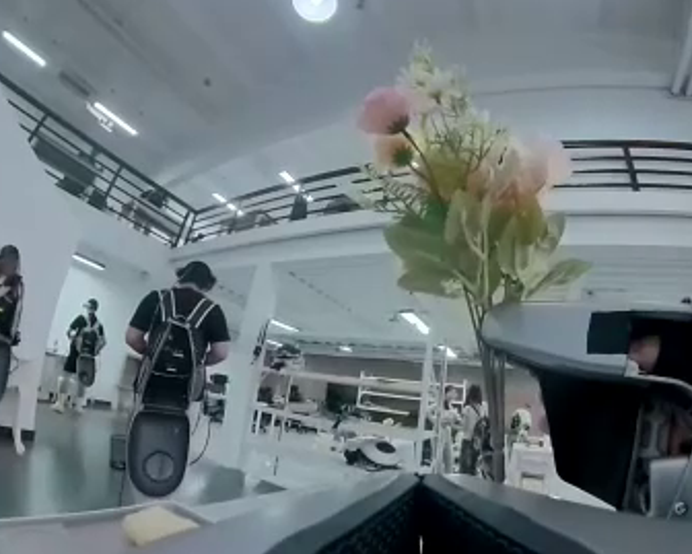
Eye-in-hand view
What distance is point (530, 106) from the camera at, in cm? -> 310.1 centimeters or so.
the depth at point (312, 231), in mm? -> It's about 3274 millimeters away.
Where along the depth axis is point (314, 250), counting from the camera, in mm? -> It's about 3266 millimeters away.
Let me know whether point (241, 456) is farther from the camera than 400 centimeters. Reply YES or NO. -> NO
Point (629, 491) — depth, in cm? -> Maybe 9.4 centimeters.
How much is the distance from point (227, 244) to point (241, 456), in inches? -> 99.0 inches or so.
